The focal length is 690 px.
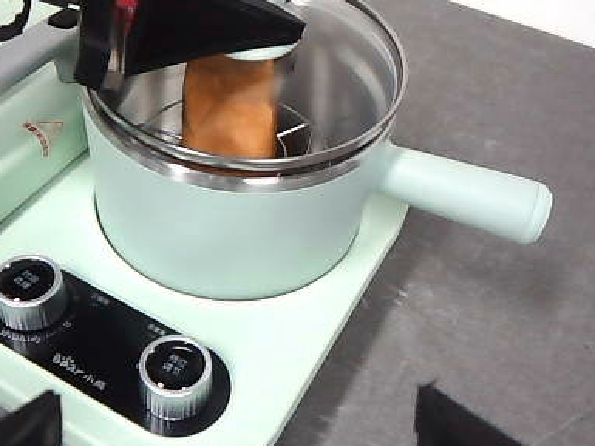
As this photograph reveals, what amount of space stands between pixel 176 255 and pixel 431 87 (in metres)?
0.343

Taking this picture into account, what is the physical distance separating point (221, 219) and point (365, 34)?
133 millimetres

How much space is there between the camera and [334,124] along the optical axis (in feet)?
1.280

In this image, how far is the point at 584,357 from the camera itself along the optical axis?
1.412ft

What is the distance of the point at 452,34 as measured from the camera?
0.663 m

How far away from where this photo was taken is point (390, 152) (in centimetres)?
35.0

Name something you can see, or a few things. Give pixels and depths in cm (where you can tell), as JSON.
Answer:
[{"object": "steamer", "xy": [241, 223], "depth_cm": 31.0}, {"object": "potato", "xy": [232, 108], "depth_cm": 33.6}, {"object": "glass lid", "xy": [350, 45]}]

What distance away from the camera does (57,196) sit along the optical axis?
0.387 m

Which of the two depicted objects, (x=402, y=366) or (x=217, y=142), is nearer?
(x=217, y=142)

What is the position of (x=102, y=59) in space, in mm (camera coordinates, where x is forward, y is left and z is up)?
(290, 82, 69)

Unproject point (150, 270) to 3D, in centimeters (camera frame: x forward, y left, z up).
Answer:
(35.2, 7.5, -2.5)

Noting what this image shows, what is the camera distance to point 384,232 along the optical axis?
40.3 cm

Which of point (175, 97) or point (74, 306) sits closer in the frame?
point (74, 306)

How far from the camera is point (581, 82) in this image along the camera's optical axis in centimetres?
63.3

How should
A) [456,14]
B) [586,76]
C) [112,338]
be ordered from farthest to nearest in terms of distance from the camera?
[456,14] → [586,76] → [112,338]

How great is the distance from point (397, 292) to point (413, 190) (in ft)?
0.369

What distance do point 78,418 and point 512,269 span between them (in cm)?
29.9

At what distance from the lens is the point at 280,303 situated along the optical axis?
1.176 feet
